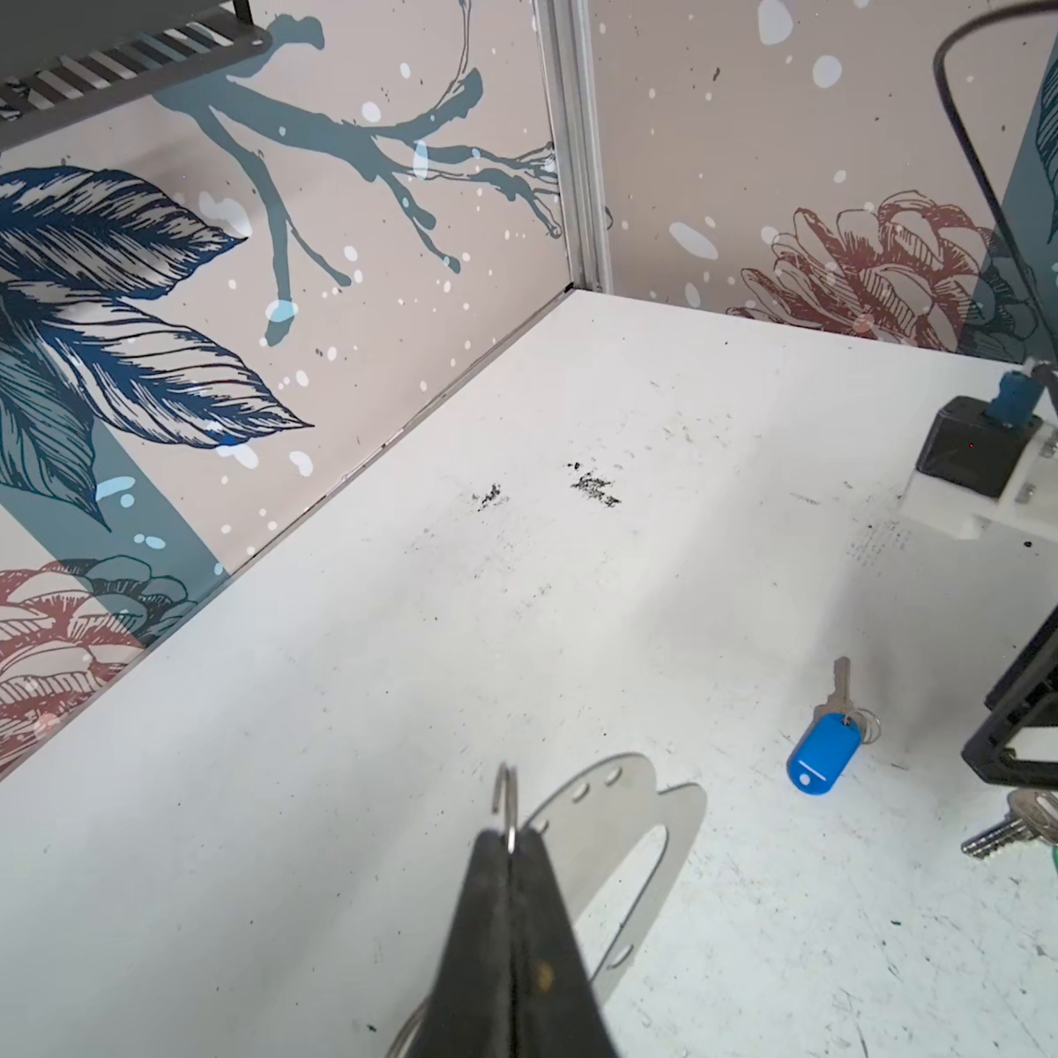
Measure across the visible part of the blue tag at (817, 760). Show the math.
True size ≈ 4.5 cm
Edge pixels: (799, 788), (846, 720)
Size in pixels = √((846 - 799)² + (788 - 720)²) = 83 px
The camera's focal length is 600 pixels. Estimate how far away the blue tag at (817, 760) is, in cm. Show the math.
Distance from the camera = focal length × true size / size in pixels = 600 × 4.5 / 83 = 32.5 cm
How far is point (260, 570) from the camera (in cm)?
52.6
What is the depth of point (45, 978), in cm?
33.2
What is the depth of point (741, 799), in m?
0.319
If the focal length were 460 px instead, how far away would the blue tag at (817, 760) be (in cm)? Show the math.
Distance from the camera = focal length × true size / size in pixels = 460 × 4.5 / 83 = 24.9 cm
